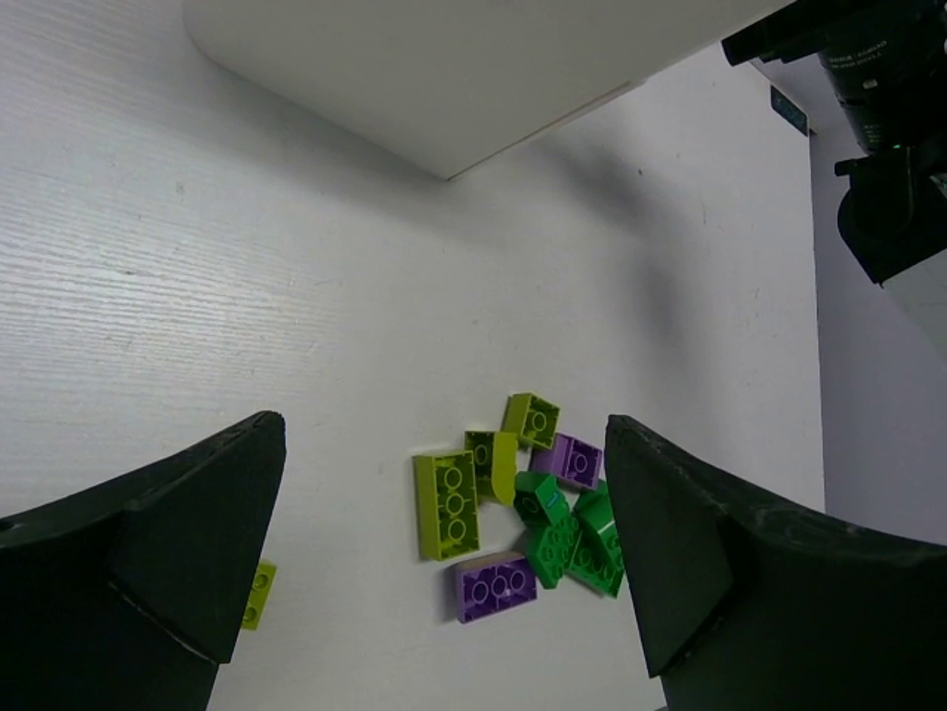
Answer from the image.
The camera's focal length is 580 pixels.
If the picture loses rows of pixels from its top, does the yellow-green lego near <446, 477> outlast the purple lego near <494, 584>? no
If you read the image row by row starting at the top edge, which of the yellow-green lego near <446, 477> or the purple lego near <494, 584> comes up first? the yellow-green lego
